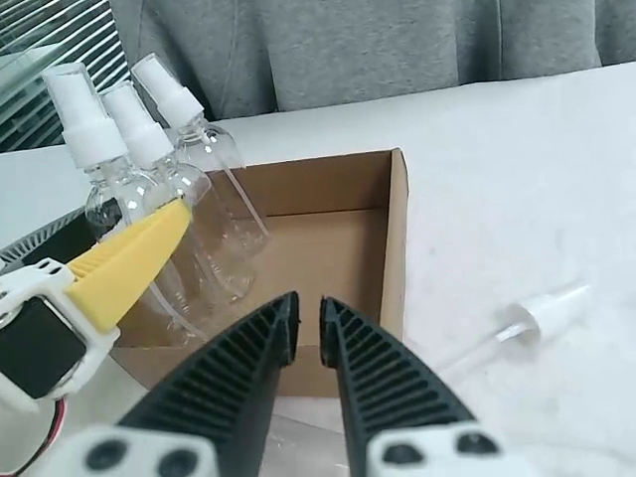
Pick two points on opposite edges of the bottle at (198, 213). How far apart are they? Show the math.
True size ~ 15.7 cm
Endpoints: (115, 85), (248, 289)
Apparent size = sqrt((248 - 115)**2 + (289 - 85)**2) = 244 px
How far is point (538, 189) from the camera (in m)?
0.34
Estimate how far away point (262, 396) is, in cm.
10.2
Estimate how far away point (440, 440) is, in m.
0.08
